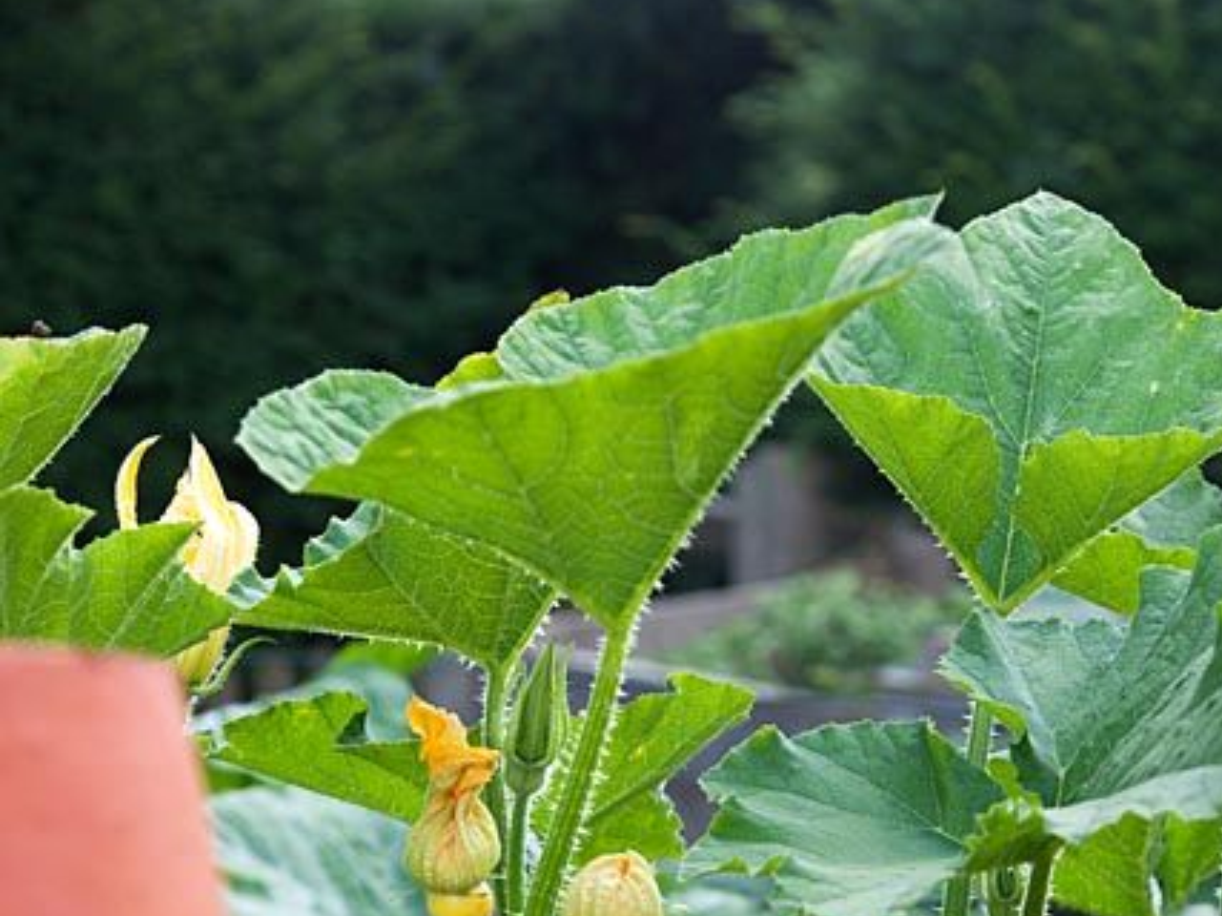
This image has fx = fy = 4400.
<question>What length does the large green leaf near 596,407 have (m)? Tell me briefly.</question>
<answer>My estimate is 0.26 metres.</answer>
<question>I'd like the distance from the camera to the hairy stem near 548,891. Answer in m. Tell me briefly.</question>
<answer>Roughly 1.72 metres from the viewpoint.</answer>
